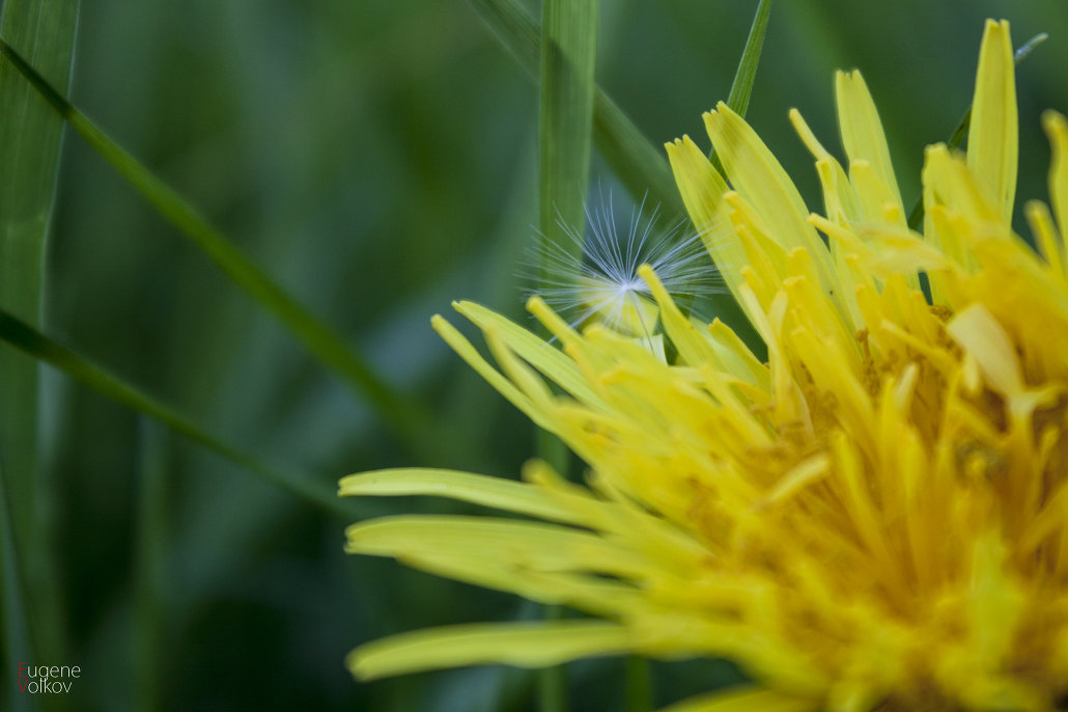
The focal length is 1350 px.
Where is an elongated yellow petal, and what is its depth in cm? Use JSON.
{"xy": [487, 647], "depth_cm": 5.0}
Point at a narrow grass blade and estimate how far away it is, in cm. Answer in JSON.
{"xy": [757, 36], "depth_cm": 6.0}
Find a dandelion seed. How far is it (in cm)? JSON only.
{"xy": [618, 266], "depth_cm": 7.3}
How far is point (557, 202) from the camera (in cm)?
6.4
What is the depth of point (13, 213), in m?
0.067
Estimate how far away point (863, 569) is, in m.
0.056
